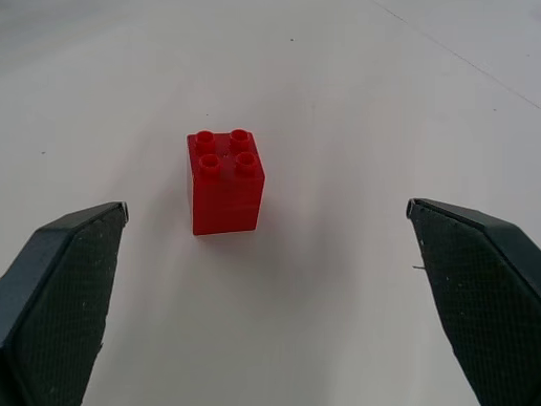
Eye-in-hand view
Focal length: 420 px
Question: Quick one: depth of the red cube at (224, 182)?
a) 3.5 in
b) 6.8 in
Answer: b) 6.8 in

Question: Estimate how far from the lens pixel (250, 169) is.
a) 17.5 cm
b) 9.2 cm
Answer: a) 17.5 cm

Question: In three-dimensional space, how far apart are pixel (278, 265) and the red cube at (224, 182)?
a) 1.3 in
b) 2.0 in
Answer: b) 2.0 in

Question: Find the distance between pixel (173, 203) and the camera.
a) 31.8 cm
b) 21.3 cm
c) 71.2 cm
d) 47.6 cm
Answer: b) 21.3 cm

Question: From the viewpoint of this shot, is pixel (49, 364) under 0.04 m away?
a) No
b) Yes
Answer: a) No

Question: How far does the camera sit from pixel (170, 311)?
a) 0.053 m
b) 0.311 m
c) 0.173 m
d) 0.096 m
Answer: c) 0.173 m

